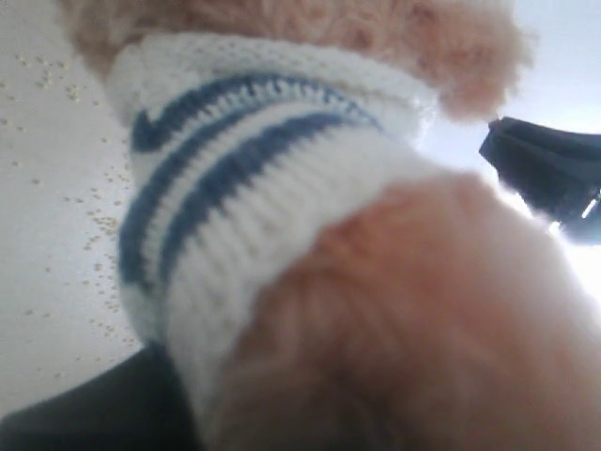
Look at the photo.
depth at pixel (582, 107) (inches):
25.5
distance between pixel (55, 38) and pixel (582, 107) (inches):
26.8
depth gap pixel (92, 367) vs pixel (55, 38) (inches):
1.2
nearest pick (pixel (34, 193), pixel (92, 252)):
pixel (34, 193)
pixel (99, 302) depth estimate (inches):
8.0
